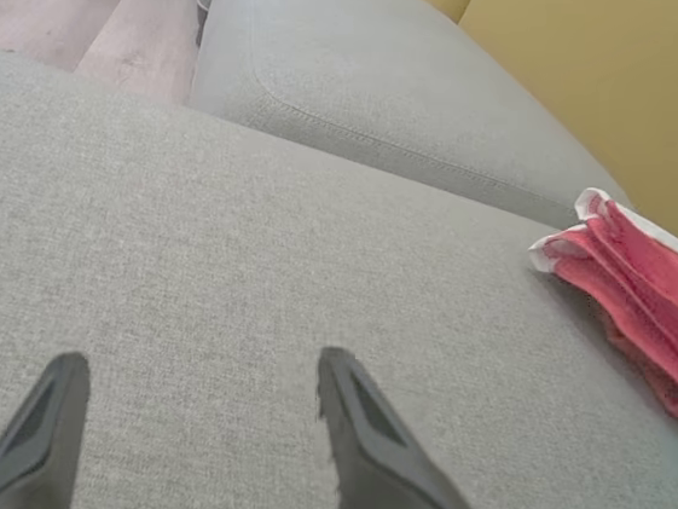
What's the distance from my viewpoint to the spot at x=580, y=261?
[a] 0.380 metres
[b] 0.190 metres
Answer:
[a]
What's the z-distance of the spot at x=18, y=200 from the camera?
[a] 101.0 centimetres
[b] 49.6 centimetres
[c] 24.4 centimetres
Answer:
[c]
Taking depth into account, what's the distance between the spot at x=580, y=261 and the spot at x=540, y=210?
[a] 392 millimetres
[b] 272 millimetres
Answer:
[a]
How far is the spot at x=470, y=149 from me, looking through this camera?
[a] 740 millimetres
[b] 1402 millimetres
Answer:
[a]
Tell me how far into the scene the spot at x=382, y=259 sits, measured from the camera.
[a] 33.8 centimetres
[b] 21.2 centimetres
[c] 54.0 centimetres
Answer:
[a]
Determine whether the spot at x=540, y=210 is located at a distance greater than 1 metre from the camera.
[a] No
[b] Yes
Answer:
[a]
